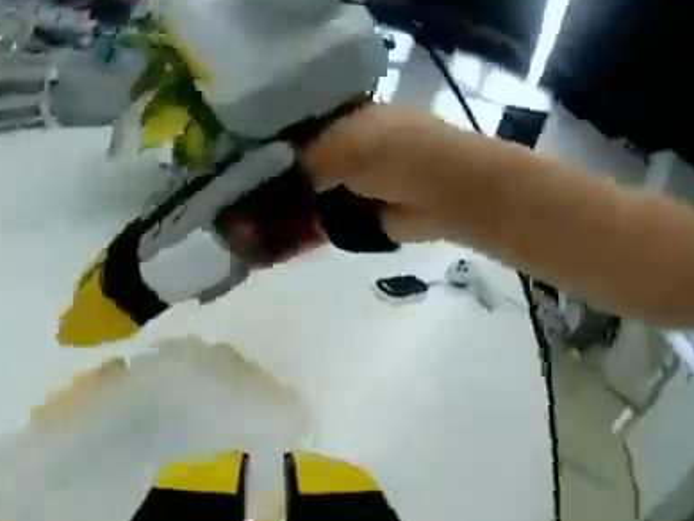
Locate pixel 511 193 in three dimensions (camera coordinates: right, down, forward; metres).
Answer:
(0.059, -0.024, 0.124)

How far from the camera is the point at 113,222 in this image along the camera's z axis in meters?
0.44

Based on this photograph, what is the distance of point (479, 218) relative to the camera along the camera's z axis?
13.1 cm

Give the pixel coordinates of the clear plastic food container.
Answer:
[140,450]

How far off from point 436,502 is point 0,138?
1024 millimetres

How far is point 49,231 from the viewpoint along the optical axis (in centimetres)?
35.5

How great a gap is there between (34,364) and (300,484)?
25.4 centimetres

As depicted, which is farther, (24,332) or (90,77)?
(90,77)

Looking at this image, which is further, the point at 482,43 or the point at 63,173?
the point at 482,43

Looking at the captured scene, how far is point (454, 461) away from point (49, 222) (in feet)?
1.79

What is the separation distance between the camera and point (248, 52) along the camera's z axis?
0.11m

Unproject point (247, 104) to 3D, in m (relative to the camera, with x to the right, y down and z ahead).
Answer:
(-0.030, -0.051, 0.112)

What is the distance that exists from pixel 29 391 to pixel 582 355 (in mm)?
3382

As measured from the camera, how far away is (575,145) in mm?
3055

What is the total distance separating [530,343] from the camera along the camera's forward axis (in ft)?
2.09

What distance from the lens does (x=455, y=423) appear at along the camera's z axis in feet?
1.17

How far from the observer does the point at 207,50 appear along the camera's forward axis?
106 mm
